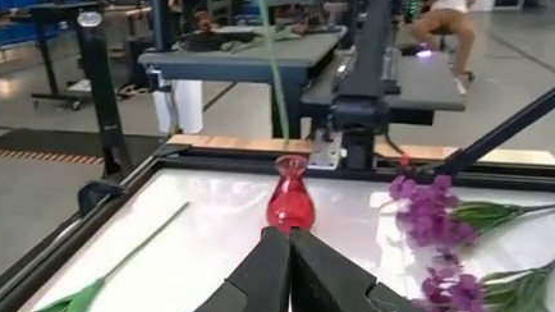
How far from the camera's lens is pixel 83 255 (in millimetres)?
526

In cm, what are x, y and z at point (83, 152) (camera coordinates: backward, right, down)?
(-289.9, -139.8, -2.3)

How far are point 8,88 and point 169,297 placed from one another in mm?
5073

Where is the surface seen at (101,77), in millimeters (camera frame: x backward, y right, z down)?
(-2308, -1001, -446)

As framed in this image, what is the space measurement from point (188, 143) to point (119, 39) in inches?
148.69

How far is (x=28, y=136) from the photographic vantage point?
3.212 meters

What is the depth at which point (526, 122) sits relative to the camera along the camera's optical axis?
628 mm

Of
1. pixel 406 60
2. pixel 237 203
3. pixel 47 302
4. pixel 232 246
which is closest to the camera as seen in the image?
pixel 47 302

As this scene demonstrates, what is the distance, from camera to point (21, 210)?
7.217ft

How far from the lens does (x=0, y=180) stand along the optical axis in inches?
99.44

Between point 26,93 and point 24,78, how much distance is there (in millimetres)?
691

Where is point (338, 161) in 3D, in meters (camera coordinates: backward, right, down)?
(-0.730, 0.104, 0.011)

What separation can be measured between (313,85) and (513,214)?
0.561m

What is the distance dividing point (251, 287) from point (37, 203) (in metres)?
2.585

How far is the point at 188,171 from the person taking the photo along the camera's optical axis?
747mm

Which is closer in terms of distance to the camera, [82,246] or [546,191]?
[82,246]

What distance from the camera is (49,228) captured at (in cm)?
203.9

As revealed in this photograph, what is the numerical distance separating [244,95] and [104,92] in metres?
1.793

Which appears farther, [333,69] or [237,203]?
[333,69]

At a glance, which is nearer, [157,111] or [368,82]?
[368,82]

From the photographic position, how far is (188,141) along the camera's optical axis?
0.856 metres

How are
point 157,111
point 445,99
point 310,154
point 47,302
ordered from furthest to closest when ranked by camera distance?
point 157,111 > point 445,99 > point 310,154 > point 47,302

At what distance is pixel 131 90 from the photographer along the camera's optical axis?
13.439ft
